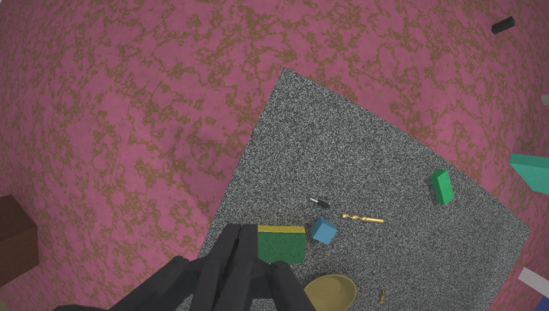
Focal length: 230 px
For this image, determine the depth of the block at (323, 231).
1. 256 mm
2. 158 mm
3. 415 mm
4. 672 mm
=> 3
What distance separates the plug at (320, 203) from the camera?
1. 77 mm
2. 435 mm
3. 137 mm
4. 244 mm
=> 2
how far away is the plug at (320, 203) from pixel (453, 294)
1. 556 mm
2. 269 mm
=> 1
